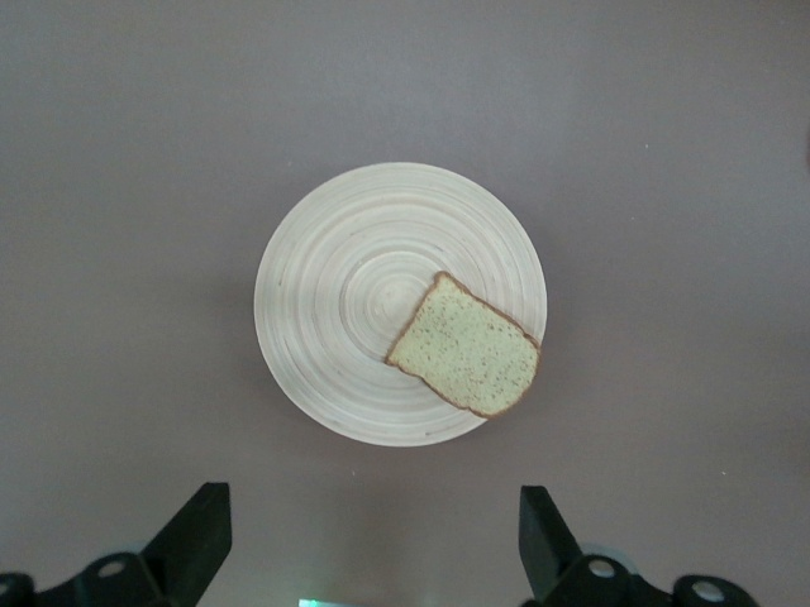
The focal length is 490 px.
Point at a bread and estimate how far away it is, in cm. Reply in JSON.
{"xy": [462, 347], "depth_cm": 51.0}
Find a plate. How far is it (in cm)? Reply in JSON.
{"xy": [330, 316], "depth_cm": 52.8}
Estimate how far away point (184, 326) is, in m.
0.54
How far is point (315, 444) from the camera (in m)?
0.58
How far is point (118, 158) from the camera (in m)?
0.49
